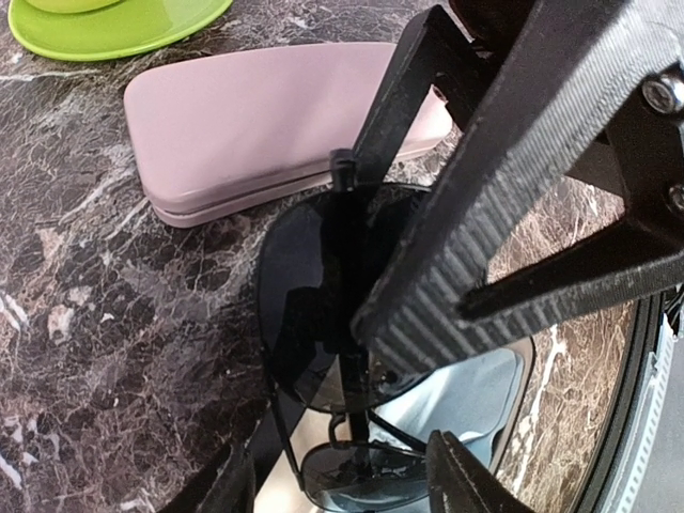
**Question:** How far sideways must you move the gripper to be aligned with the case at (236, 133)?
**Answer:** left: 4.2 cm

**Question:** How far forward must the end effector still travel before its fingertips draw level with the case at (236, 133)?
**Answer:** 8.7 cm

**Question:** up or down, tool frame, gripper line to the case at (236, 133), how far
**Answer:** up: 7.6 cm

